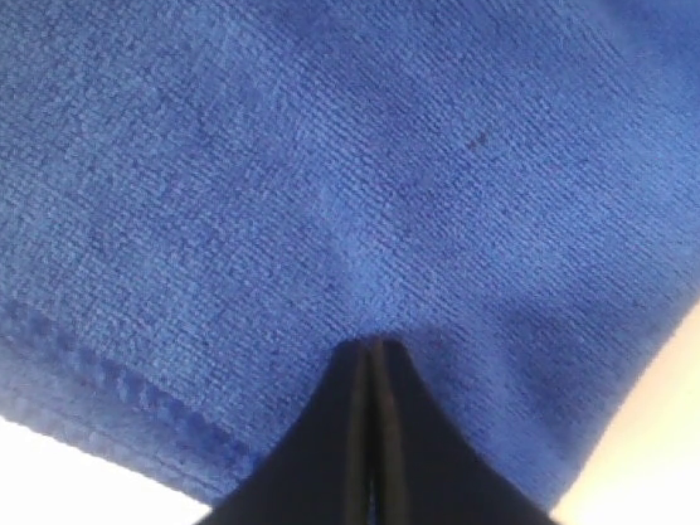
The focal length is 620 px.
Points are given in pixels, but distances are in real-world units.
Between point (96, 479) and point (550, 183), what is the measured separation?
0.101 metres

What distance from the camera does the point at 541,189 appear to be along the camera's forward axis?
119 millimetres

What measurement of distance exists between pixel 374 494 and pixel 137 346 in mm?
48

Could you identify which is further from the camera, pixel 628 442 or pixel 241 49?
pixel 628 442

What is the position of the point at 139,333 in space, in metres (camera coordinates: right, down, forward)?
(-0.037, 0.012, 0.111)

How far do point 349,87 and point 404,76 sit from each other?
1.0cm

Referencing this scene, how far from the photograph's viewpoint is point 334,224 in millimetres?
113

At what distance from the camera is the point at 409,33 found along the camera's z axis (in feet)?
0.355

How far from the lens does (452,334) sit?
0.395ft

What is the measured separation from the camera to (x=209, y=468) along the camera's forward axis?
4.67 inches

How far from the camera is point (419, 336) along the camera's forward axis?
0.119 m

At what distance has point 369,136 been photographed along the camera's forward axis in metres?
0.111

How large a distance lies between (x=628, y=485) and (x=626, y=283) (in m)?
0.047

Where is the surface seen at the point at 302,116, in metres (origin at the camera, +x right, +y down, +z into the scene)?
(-0.008, -0.026, 0.108)

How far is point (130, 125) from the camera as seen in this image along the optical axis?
104mm

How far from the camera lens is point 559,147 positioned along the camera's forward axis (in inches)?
4.64

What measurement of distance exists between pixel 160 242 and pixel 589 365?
86 millimetres

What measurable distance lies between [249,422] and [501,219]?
6.1 centimetres

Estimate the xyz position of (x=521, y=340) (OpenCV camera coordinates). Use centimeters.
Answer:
(3.4, 1.5, 12.3)
